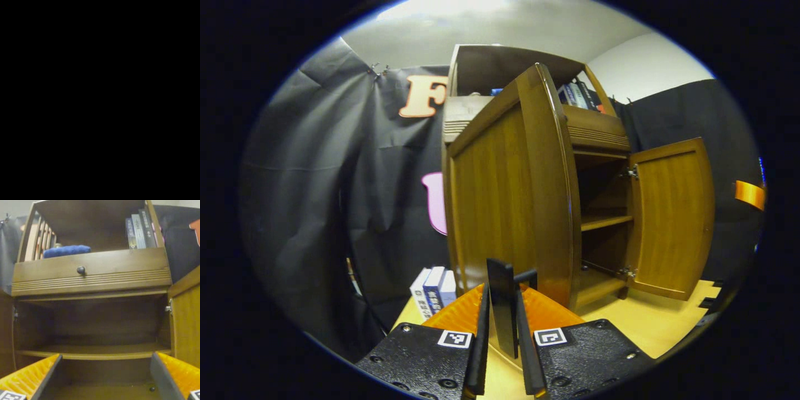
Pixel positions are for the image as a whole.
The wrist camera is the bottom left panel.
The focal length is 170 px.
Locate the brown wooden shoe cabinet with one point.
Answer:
(91, 272)

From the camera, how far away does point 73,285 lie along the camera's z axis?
0.49 m

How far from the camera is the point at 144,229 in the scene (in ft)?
2.12

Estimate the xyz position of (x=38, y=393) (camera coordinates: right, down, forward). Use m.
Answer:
(-0.039, 0.069, 0.087)

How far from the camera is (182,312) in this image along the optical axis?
1.313 ft

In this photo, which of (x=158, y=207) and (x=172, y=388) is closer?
(x=172, y=388)

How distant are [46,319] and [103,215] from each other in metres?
0.66

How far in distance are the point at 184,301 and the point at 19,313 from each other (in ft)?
1.60

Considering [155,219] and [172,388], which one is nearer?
[172,388]

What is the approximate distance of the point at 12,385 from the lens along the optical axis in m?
0.09

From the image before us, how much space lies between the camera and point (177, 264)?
2.875 ft

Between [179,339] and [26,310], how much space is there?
19.50 inches

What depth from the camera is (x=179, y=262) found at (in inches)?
34.46

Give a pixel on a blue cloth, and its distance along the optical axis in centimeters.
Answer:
(66, 250), 57.0 centimeters

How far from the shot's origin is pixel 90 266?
0.50 metres

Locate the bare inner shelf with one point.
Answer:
(94, 350)

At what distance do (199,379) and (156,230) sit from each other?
60.2cm

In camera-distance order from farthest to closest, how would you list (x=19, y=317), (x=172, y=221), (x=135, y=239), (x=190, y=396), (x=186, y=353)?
(x=172, y=221) > (x=135, y=239) > (x=19, y=317) > (x=186, y=353) > (x=190, y=396)

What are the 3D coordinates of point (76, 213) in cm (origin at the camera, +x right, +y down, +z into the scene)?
(-12.6, -51.0, 76.3)

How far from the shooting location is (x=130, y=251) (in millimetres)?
492
